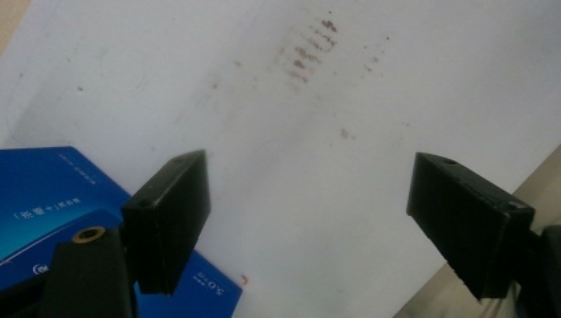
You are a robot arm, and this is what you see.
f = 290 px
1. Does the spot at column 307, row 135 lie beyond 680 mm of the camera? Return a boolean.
False
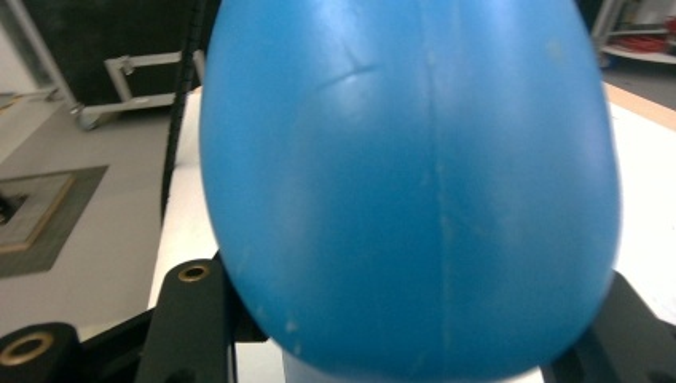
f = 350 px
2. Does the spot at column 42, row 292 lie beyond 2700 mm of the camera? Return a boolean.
False
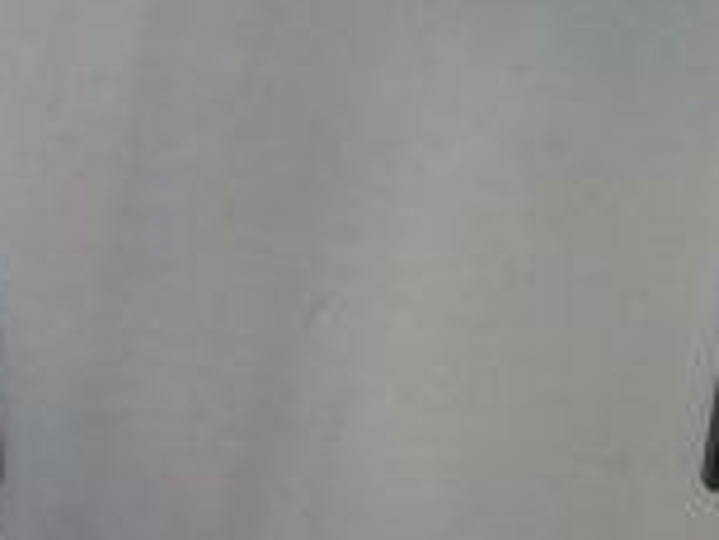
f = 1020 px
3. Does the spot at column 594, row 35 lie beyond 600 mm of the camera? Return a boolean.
False
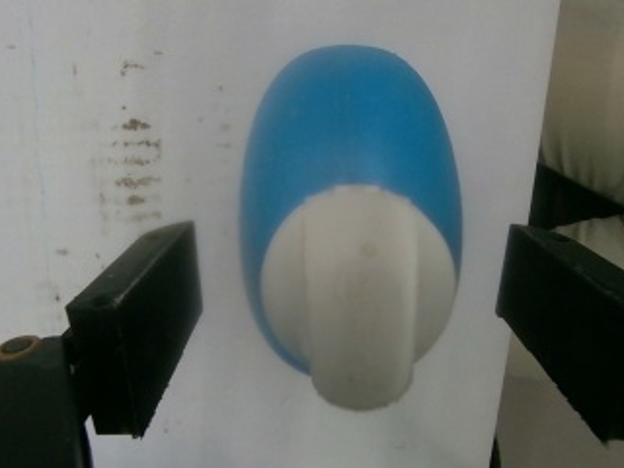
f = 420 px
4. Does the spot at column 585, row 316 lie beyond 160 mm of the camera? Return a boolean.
False
